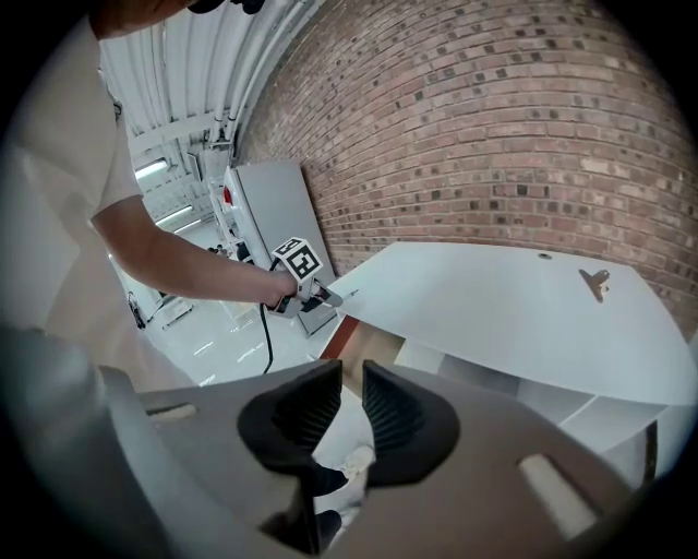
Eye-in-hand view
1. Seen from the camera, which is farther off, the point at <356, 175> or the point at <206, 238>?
the point at <206, 238>
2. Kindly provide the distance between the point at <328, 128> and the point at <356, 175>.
40.4 centimeters
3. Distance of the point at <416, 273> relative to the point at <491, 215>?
44.6 centimeters
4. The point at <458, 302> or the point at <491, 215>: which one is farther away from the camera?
the point at <491, 215>
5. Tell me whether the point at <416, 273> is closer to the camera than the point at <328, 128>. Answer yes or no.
yes
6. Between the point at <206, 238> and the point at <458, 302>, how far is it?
691.6 centimeters
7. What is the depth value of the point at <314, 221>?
137.4 centimeters
